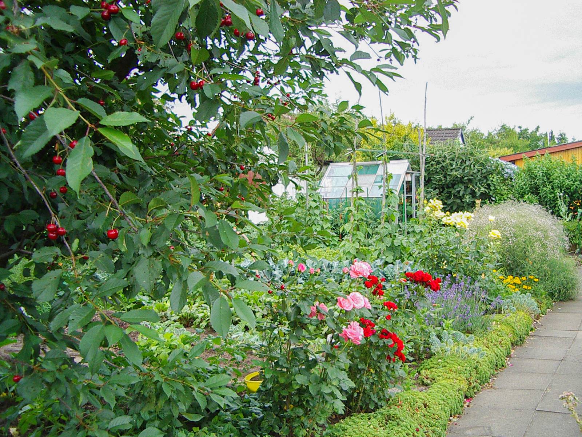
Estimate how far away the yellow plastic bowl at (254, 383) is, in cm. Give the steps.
Endpoints: (253, 371), (253, 392)
Physical size ≈ 13.9 cm
Apparent size = 392 − 371 = 21 px
Focal length ≈ 470 px
Depth = focal length × physical size ÷ apparent size = 470 × 13.9 ÷ 21 = 311.1 cm
